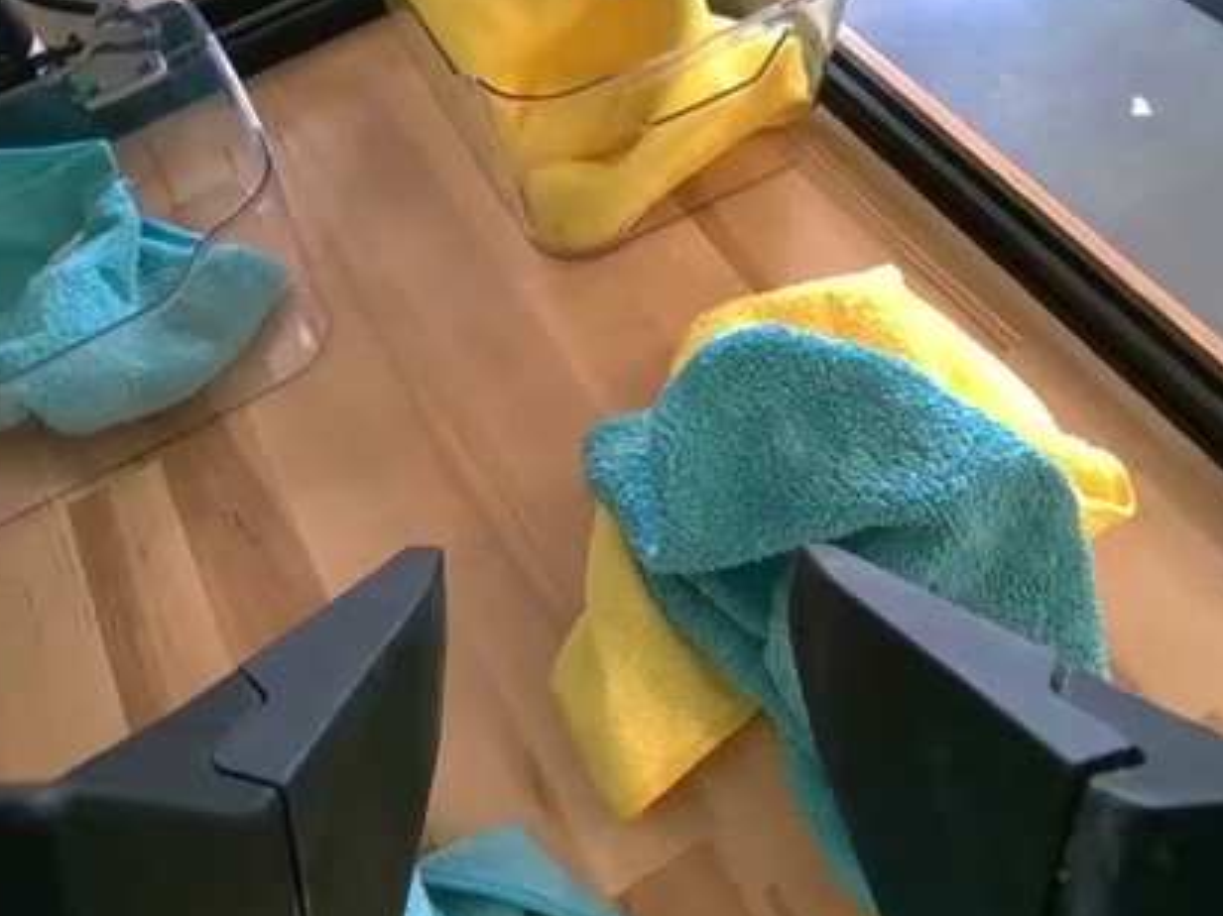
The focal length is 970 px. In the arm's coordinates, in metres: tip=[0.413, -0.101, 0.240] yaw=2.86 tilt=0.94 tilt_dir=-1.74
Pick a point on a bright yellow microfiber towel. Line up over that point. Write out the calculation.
Bright yellow microfiber towel: pixel (653, 703)
Spot straight below the gripper: (688, 883)
Error right in the picture ≈ -0.007 m
Error up in the picture ≈ 0.053 m
Picture right, in the arm's axes = (cos(yaw), sin(yaw)) = (cos(2.86), sin(2.86)) = (-0.961, 0.278)
Picture up, in the arm's axes = (-sin(yaw), cos(yaw)) = (-0.278, -0.961)
Move = error right × picture right + error up × picture up = -0.007 × (-0.961, 0.278) + 0.053 × (-0.278, -0.961) = (-0.008, -0.053) m
Target = tip + move = (0.413, -0.101) + (-0.008, -0.053) = (0.405, -0.154) m
Distance to move = √((-0.008)² + (-0.053)²) = 0.054 m
Already lined up (within 0.02 m)? 0.054 ≥ 0.02, so no
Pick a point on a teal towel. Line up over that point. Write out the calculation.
Teal towel: pixel (43, 304)
Spot straight below the gripper: (688, 883)
Error right in the picture ≈ -0.255 m
Error up in the picture ≈ 0.220 m
Picture right, in the arm's axes = (cos(yaw), sin(yaw)) = (cos(2.86), sin(2.86)) = (-0.961, 0.278)
Picture up, in the arm's axes = (-sin(yaw), cos(yaw)) = (-0.278, -0.961)
Move = error right × picture right + error up × picture up = -0.255 × (-0.961, 0.278) + 0.220 × (-0.278, -0.961) = (0.184, -0.282) m
Target = tip + move = (0.413, -0.101) + (0.184, -0.282) = (0.597, -0.383) m
Distance to move = √(0.184² + (-0.282)²) = 0.337 m
Already lined up (within 0.02 m)? 0.337 ≥ 0.02, so no
